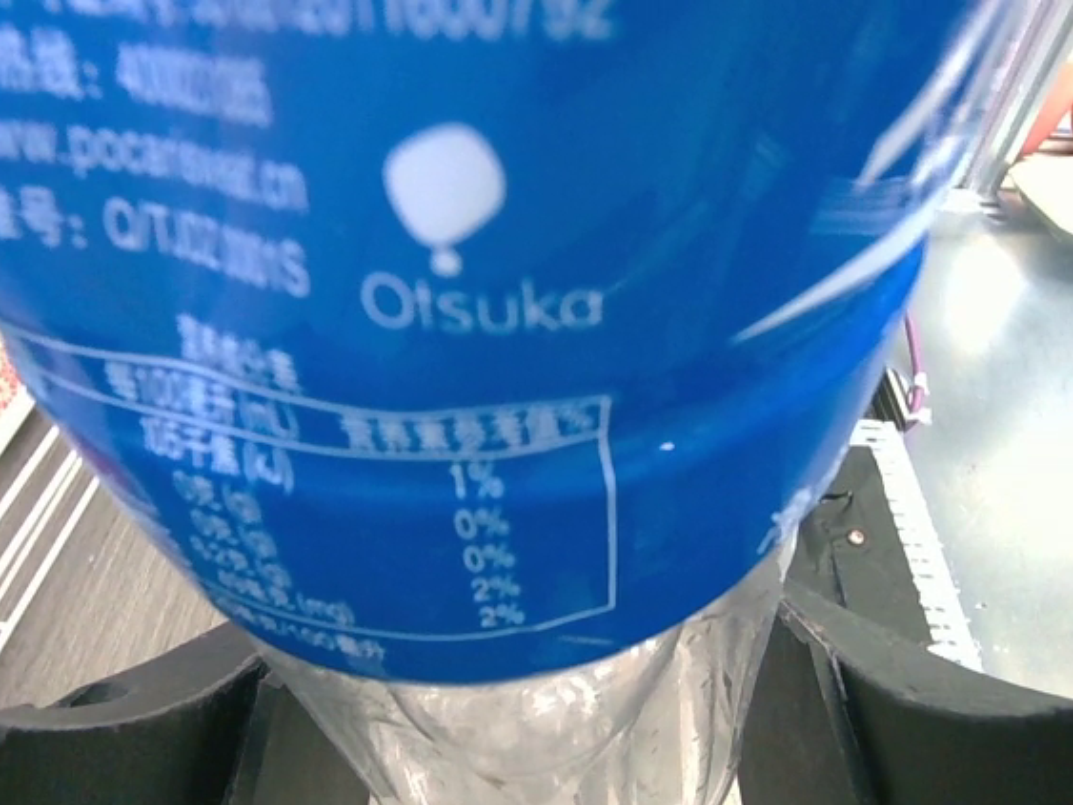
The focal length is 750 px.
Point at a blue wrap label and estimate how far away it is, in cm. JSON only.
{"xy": [462, 323], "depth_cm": 5.3}
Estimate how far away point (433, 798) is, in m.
0.10
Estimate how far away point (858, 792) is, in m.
0.08
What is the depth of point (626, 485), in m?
0.06
